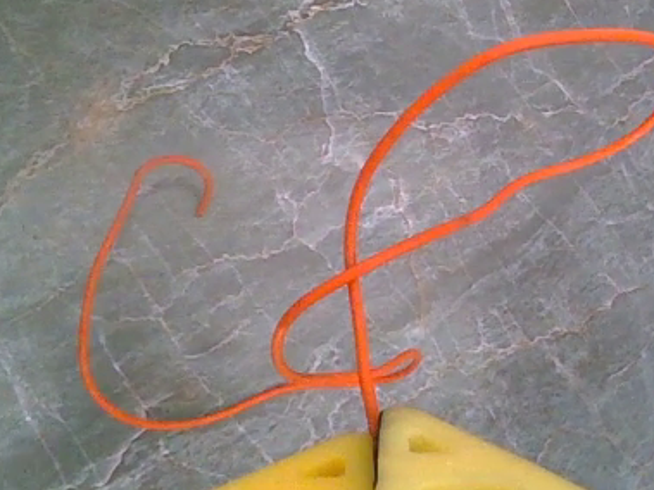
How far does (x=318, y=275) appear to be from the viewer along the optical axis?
7.32 inches

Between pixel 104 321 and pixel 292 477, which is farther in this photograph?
pixel 104 321

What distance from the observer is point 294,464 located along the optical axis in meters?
0.080

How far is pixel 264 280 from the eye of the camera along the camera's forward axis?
0.182m

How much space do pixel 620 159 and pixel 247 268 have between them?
0.129 m

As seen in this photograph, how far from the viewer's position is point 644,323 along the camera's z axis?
0.216 metres

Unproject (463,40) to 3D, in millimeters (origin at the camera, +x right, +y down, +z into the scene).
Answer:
(43, -64, 206)

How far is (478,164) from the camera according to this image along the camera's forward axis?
203mm

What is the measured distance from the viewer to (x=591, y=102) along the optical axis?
0.715 ft

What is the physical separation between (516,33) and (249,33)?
0.087 meters

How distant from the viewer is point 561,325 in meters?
0.207

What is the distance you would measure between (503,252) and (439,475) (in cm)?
13.6

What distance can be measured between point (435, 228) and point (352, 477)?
0.126 meters

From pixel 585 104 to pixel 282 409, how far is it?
0.137m

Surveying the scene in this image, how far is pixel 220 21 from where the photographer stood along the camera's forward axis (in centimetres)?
18.4

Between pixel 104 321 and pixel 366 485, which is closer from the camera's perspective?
pixel 366 485

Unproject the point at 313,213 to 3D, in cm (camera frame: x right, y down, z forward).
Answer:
(-0.4, -0.9, 18.7)

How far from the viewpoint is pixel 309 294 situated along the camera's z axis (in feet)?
0.588

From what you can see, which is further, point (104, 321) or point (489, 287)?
point (489, 287)

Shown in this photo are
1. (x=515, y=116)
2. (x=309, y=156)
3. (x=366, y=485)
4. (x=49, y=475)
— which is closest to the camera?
(x=366, y=485)

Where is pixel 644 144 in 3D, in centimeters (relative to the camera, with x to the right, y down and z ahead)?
(10.8, -3.4, 22.3)

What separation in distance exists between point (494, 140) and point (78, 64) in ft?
0.394

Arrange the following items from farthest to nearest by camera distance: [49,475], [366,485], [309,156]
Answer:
[309,156]
[49,475]
[366,485]
